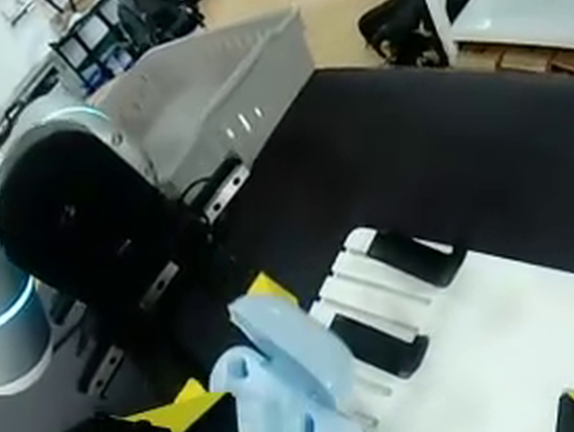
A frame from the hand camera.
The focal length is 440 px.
**Which is closest to the camera between the surface at 487,276 and the surface at 67,165?**
The surface at 67,165.

**Which is the more distant of the surface at 314,213 and the surface at 460,7?**
The surface at 460,7.

**The surface at 474,276 or the surface at 547,414: which one is farther away from the camera?**
The surface at 474,276.

**Depth of the surface at 51,132 from the viewer? (in centimeters) No need to be exact.**
17 centimetres.

**How far do you reckon the surface at 547,414 is from the surface at 474,276? (in centimeters) No need to be exact.**
9 centimetres.

